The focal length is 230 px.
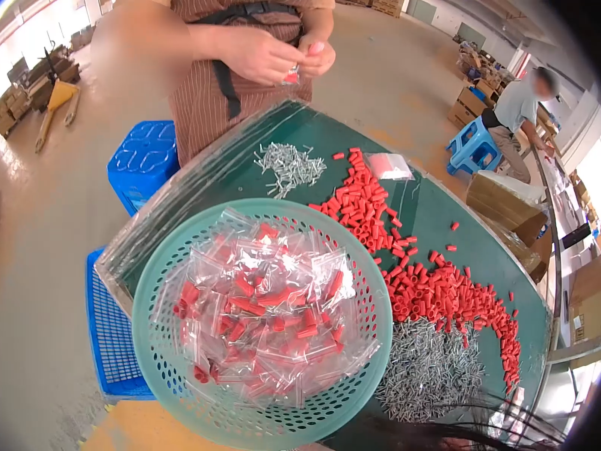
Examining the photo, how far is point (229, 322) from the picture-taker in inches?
8.97

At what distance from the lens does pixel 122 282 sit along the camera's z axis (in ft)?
0.886

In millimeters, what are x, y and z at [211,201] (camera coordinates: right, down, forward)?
(-146, -41, 359)

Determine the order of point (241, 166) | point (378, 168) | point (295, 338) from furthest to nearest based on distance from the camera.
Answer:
point (378, 168), point (241, 166), point (295, 338)

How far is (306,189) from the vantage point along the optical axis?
1.313 ft

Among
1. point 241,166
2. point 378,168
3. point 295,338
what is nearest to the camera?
point 295,338

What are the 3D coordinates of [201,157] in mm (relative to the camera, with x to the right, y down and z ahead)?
(-187, -134, 402)

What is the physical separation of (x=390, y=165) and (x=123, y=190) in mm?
825

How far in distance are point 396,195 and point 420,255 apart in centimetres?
12.8

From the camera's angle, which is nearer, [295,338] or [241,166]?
[295,338]

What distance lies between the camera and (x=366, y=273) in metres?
0.249

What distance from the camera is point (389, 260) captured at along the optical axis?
14.60 inches

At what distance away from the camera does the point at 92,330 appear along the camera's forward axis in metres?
0.517

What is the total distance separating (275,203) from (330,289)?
118mm

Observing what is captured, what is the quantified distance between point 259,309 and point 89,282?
2.730ft

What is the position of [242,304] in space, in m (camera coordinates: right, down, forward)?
(-0.060, 0.083, 0.227)

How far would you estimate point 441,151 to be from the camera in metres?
2.703

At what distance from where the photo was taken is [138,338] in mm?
166

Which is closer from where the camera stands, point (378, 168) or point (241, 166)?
point (241, 166)

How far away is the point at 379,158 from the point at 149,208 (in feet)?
1.494

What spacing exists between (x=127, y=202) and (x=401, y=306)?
0.897 meters

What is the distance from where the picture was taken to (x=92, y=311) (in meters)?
0.555
